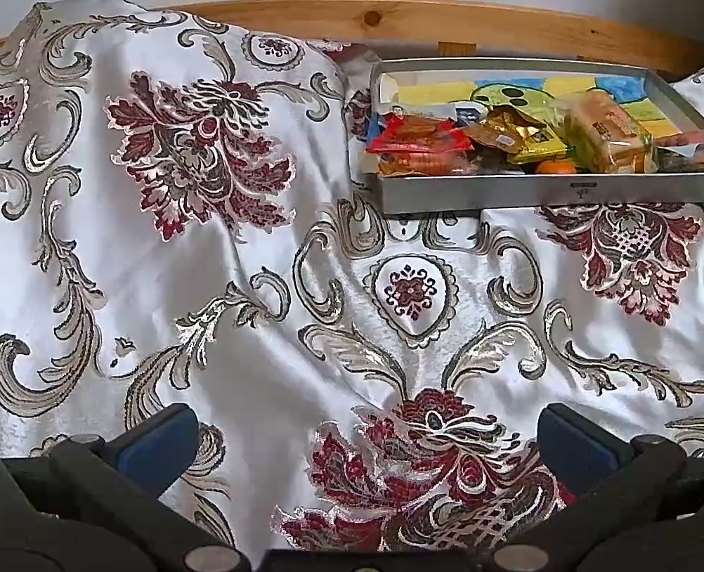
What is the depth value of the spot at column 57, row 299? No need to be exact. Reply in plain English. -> In this image, the depth of the spot at column 57, row 299 is roughly 29 cm.
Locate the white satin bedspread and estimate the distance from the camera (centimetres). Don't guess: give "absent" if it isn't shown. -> column 166, row 290, 30 cm
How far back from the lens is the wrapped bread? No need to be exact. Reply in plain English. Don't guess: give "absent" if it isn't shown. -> The wrapped bread is at a depth of 39 cm.
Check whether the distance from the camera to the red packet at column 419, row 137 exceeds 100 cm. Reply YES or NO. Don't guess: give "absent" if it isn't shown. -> NO.
